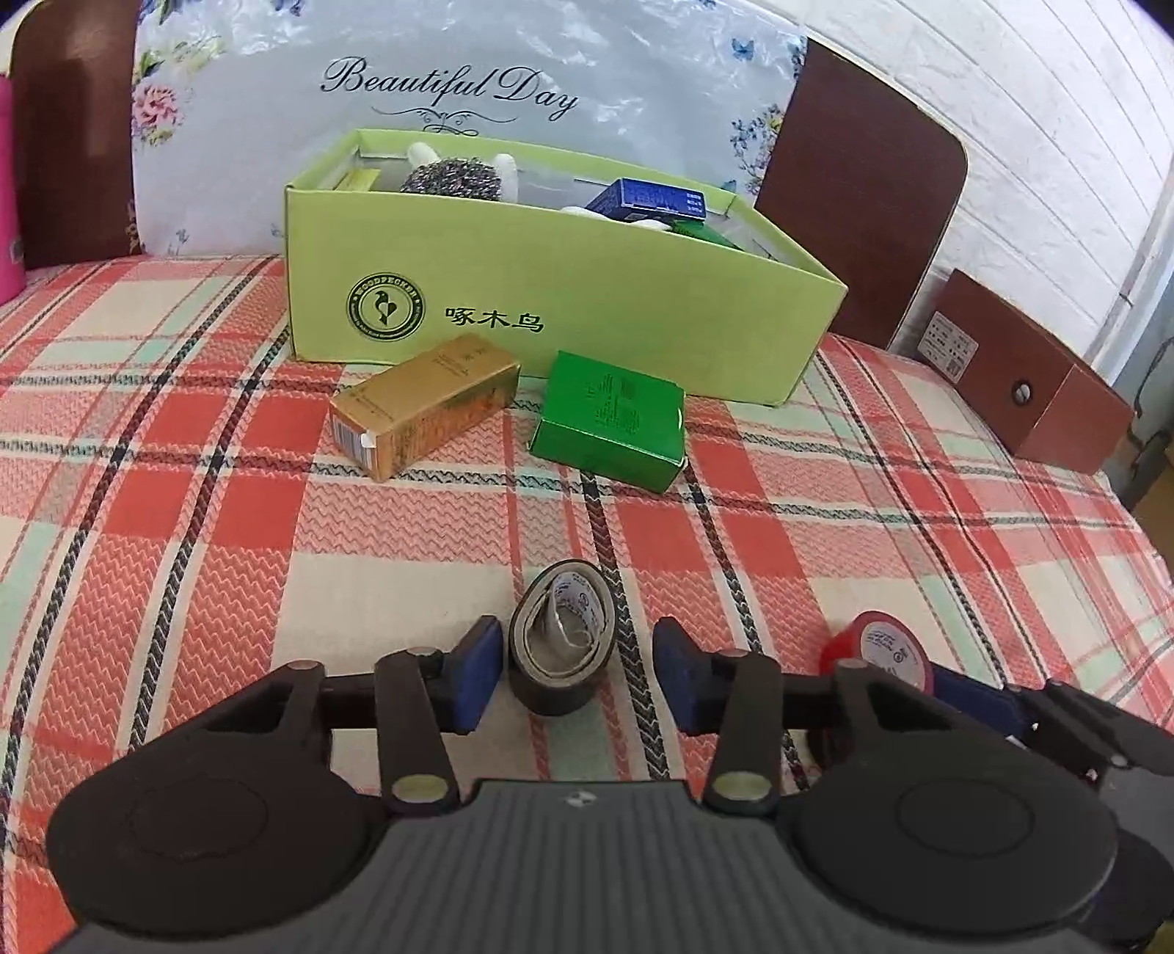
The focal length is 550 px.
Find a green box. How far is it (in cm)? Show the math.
Position in the image: (613, 418)
Edges: (542, 402), (685, 443)
Span in pixels = sqrt((685 - 542)**2 + (443 - 402)**2) = 149 px
Real span ~ 6.3 cm
Depth = focal length * real span / span in pixels = 550 * 6.3 / 149 = 23.3 cm
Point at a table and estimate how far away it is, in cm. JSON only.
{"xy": [220, 514], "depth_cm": 16.5}
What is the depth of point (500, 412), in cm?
23.9
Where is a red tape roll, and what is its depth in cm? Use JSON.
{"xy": [883, 649], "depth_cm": 16.4}
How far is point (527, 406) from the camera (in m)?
0.247
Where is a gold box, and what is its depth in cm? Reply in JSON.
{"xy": [423, 403], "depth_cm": 19.6}
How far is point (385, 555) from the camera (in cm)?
17.5
